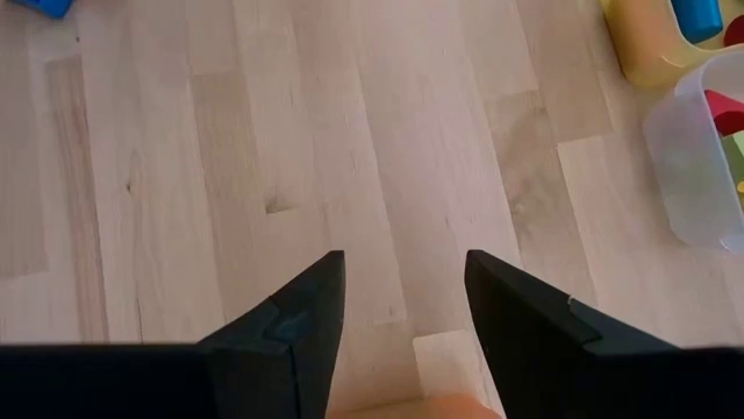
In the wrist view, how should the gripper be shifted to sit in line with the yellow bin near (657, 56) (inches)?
right by 7.3 inches and up by 2.5 inches
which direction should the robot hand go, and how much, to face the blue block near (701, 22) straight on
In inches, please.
right by 9.1 inches and up by 3.5 inches
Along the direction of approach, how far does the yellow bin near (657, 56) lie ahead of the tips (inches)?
7.3 inches
